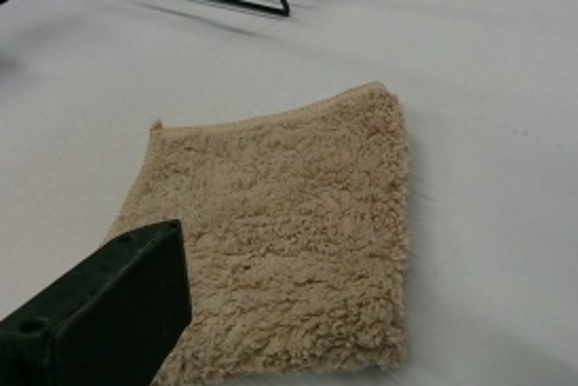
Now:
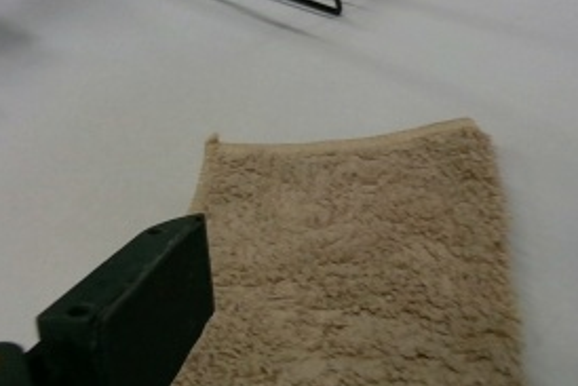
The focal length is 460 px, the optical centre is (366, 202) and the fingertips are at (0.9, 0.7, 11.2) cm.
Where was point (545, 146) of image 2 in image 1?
[458, 105]
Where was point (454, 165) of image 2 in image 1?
[362, 123]
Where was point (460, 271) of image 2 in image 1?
[359, 211]
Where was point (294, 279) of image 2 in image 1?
[213, 232]
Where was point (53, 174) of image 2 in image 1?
[29, 175]
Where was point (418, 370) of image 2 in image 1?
[305, 292]
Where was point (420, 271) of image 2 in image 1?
[325, 215]
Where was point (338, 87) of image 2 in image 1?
[280, 76]
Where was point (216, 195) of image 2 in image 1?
[156, 171]
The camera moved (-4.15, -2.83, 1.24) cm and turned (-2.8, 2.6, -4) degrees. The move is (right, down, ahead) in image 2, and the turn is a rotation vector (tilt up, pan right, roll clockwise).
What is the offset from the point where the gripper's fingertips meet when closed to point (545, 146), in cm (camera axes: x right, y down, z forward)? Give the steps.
Match in image 1: (458, 105)
Lens distortion: small
Corrected for the turn = (458, 105) rotated by (2.8, -2.6, 4) degrees = (445, 88)
Shift in x = 445 − 545 = -100 px
Pixels from centre = 445 − 366 = 79 px
Depth = (focal length × move right − pixels from centre × move ahead) / shift = (460 × (-4.15) − 79 × 1.24) / (-100) = (-1909 − 97.96) / (-100) = -2006.96 / (-100) = 20.1 cm
Right of the camera = (x − centre x) × depth / focal length = (545 − 366) × 20.1 / 460 = 7.8 cm
Down from the camera = (y − centre y) × depth / focal length = (146 − 202) × 20.1 / 460 = -2.4 cm
From the fingertips = (right, down, depth) − fingertips = (7.8, -2.4, 20.1) − (0.9, 0.7, 11.2) = (6.9, -3.1, 8.9) cm
Would the fingertips close on that exact spot? no
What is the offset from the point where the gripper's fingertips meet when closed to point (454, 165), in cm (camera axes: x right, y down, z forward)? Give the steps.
Match in image 1: (362, 123)
Lens distortion: small
Corrected for the turn = (362, 123) rotated by (2.8, -2.6, 4) degrees = (347, 99)
Shift in x = 347 − 454 = -107 px
Pixels from centre = 347 − 366 = -19 px
Depth = (focal length × move right − pixels from centre × move ahead) / shift = (460 × (-4.15) − (-19) × 1.24) / (-107) = (-1909 − (-23.56)) / (-107) = -1885.44 / (-107) = 17.6 cm
Right of the camera = (x − centre x) × depth / focal length = (454 − 366) × 17.6 / 460 = 3.4 cm
Down from the camera = (y − centre y) × depth / focal length = (165 − 202) × 17.6 / 460 = -1.4 cm
From the fingertips = (right, down, depth) − fingertips = (3.4, -1.4, 17.6) − (0.9, 0.7, 11.2) = (2.5, -2.1, 6.4) cm
Would the fingertips close on that exact spot? no
